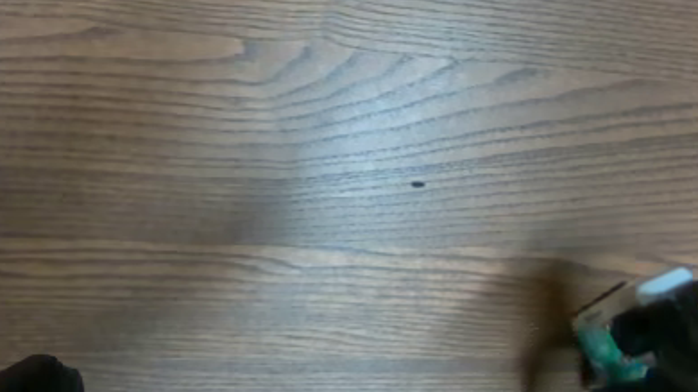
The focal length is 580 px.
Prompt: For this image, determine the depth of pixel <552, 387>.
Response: 39.5 centimeters

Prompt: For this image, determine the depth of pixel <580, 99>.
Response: 38.4 centimeters

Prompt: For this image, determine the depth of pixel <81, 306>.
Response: 34.0 centimeters

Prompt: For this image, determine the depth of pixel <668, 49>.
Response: 39.3 centimeters

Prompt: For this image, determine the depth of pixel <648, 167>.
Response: 39.7 centimeters

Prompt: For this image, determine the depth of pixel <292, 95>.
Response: 35.2 centimeters

